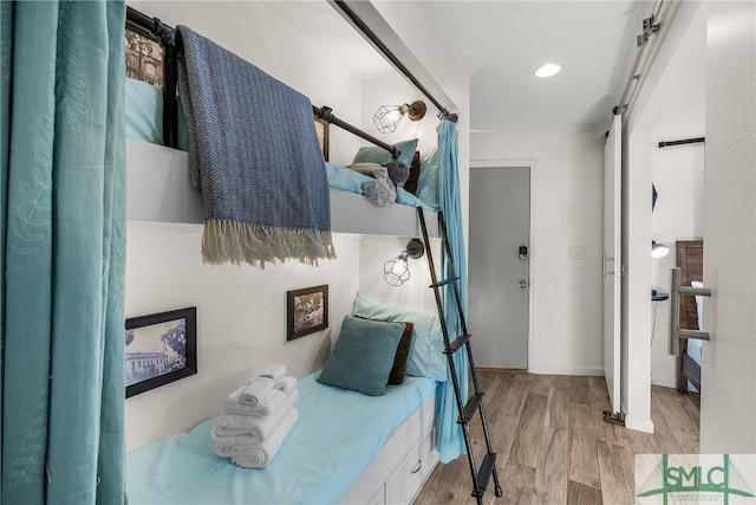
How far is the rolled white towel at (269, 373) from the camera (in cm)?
188.3
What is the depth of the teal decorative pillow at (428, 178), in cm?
253.5
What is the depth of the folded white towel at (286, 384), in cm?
181.5
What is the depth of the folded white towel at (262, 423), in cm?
155.2
